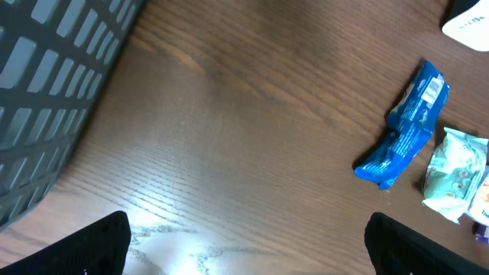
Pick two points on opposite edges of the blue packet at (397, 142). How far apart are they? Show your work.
Real size ≈ 16.2 cm
Edges: (372, 181), (442, 76)
Size in the image = √((442 − 372)² + (181 − 76)²) = 126 px
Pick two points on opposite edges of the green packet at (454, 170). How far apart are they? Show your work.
Real size ≈ 11.2 cm
Edges: (438, 212), (469, 135)
Size in the image = √((469 − 438)² + (212 − 135)²) = 83 px
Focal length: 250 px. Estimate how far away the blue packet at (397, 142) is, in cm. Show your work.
Distance = focal length × real size ÷ size in the image = 250 × 16.2 ÷ 126 = 32.1 cm
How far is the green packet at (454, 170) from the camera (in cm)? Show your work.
Distance = focal length × real size ÷ size in the image = 250 × 11.2 ÷ 83 = 33.7 cm
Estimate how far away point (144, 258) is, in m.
0.29
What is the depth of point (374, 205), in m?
0.34
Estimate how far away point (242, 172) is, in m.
0.30
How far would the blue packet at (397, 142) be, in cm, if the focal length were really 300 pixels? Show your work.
Distance = focal length × real size ÷ size in the image = 300 × 16.2 ÷ 126 = 38.6 cm
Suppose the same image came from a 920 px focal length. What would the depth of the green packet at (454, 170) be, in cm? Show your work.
Distance = focal length × real size ÷ size in the image = 920 × 11.2 ÷ 83 = 124.1 cm
